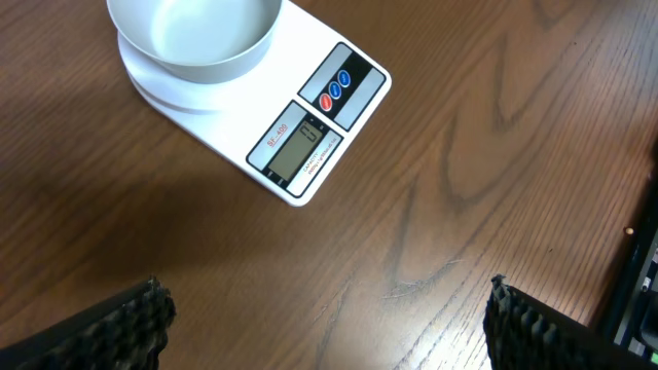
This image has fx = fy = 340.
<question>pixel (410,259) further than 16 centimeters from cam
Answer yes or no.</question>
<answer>yes</answer>
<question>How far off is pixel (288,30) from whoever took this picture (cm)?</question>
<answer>29.8 centimeters</answer>
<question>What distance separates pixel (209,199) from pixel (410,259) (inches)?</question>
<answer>7.0 inches</answer>
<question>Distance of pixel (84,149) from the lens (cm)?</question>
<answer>27.9 centimeters</answer>
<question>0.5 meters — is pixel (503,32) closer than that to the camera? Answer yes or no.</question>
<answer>yes</answer>
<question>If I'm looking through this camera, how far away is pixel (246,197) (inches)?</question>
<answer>11.2 inches</answer>
